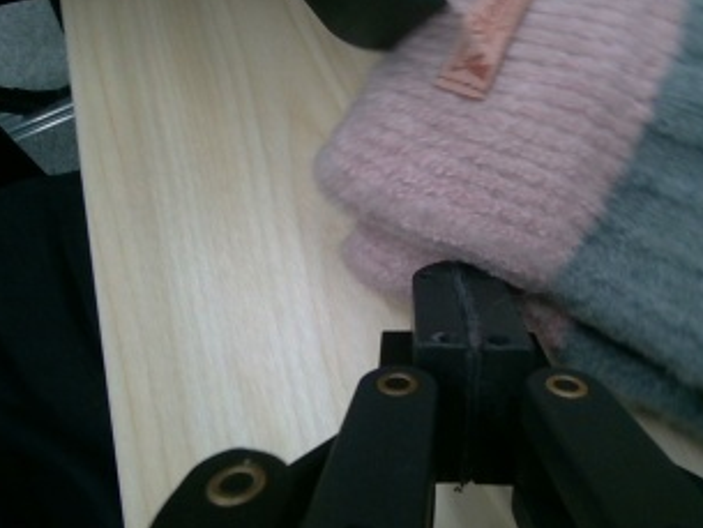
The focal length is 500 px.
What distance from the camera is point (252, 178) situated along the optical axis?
14.5cm

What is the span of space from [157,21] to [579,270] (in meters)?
0.17

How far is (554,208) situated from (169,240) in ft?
0.34

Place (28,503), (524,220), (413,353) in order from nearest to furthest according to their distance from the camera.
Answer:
(413,353) < (524,220) < (28,503)

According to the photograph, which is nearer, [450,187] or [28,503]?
[450,187]

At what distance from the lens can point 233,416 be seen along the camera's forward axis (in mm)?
121

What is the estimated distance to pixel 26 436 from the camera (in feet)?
0.74

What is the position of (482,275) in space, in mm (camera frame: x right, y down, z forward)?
(25, 2, 93)

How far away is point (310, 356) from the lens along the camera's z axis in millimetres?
121

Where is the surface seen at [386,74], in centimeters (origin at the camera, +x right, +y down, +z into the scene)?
(0.9, -5.0, 13.3)

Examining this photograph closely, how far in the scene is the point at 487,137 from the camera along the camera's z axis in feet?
0.38

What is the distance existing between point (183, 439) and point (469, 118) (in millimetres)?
102

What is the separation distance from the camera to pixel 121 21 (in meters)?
0.19

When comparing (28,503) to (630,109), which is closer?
(630,109)

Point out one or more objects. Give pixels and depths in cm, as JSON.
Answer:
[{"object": "glove", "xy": [653, 171], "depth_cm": 9.4}]

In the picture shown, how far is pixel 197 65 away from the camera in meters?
0.17

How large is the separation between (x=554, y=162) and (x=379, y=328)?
55 mm

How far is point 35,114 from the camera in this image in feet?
3.57
